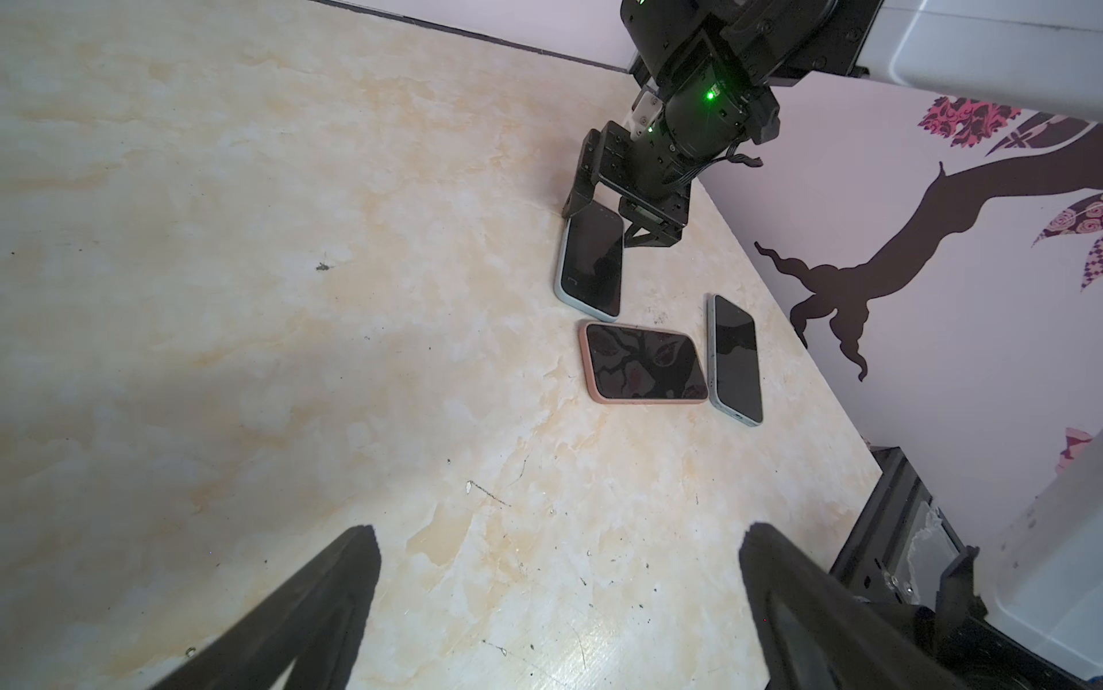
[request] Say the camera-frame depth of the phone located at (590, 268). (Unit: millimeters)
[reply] Roughly 399 mm.
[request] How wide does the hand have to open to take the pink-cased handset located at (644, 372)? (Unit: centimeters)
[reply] Roughly 7.6 cm.
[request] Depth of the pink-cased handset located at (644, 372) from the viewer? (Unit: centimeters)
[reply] Roughly 37.6 cm.
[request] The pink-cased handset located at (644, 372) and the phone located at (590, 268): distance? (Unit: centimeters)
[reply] Roughly 11.3 cm.
